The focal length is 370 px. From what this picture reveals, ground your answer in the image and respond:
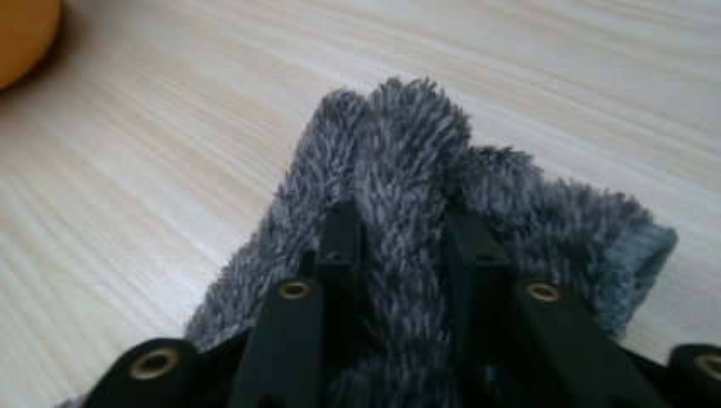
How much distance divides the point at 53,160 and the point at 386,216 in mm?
154

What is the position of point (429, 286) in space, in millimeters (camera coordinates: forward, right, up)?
(80, 15, -18)

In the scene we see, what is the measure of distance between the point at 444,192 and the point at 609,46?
0.098 m

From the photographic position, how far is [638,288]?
0.081 m

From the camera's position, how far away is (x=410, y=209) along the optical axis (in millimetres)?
86

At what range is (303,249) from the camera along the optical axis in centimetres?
9.2

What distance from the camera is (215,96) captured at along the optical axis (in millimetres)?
154

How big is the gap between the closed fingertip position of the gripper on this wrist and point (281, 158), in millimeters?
51

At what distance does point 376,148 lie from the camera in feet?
0.307

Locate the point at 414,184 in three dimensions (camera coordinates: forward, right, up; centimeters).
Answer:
(8.8, 1.3, 0.5)

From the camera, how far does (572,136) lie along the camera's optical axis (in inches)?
4.84

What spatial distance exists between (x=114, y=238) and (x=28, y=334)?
41 mm

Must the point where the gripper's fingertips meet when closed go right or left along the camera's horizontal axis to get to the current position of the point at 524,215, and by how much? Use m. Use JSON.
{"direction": "right", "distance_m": 0.031}

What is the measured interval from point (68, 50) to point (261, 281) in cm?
17.7

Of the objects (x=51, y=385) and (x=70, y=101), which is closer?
(x=51, y=385)

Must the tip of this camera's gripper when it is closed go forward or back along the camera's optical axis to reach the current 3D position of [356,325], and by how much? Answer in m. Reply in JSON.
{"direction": "back", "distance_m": 0.037}

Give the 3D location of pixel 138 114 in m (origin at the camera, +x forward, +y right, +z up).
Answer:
(0.157, -0.095, 0.038)

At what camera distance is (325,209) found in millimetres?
95

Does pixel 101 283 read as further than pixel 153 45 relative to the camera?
No

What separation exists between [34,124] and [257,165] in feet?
0.372

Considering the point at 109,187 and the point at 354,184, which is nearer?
the point at 354,184

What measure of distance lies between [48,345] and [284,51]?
13.9 centimetres

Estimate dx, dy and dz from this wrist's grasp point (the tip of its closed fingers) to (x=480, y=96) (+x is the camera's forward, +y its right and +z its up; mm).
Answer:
(22, 35, 46)

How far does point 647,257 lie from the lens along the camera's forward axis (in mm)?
78

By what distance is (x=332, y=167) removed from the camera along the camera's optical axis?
0.328ft

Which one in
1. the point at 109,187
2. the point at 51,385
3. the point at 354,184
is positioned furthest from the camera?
the point at 109,187

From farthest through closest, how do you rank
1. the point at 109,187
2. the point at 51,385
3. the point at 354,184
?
the point at 109,187 → the point at 51,385 → the point at 354,184
